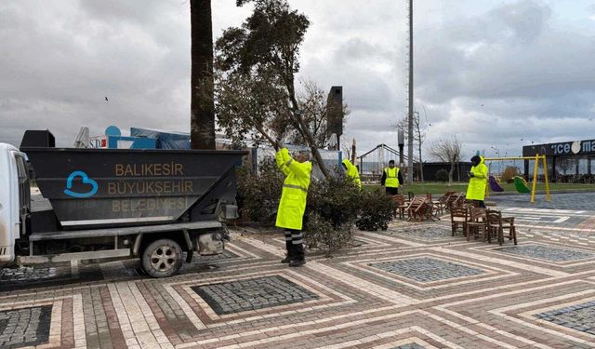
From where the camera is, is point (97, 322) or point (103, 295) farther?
point (103, 295)

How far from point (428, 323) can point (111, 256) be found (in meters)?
4.09

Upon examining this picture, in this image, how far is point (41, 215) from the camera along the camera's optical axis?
6141 mm

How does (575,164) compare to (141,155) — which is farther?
(575,164)

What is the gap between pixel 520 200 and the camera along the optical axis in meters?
22.3

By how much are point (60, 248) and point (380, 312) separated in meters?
4.09

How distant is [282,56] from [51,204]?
9.82 m

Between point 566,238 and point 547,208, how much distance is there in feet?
25.4

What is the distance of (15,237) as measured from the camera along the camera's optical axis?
5746mm

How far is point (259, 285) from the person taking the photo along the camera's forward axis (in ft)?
20.9

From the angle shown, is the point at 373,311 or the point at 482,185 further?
the point at 482,185

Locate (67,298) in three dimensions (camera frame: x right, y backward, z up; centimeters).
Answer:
(-273, -576, -147)

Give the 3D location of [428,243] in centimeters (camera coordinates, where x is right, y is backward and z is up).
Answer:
(266, -989, -140)

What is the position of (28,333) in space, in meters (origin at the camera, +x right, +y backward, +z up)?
(-2.54, -4.58, -1.50)

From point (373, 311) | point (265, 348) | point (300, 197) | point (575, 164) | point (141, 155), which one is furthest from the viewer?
point (575, 164)

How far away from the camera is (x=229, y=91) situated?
9766 mm

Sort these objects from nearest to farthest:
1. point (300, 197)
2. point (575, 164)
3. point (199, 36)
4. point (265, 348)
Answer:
point (265, 348)
point (300, 197)
point (199, 36)
point (575, 164)

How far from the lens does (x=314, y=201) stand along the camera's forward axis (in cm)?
995

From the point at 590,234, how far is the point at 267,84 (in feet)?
27.3

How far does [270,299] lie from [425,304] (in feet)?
5.88

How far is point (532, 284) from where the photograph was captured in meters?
6.50

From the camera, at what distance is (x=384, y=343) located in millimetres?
4336

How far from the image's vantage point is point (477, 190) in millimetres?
11930
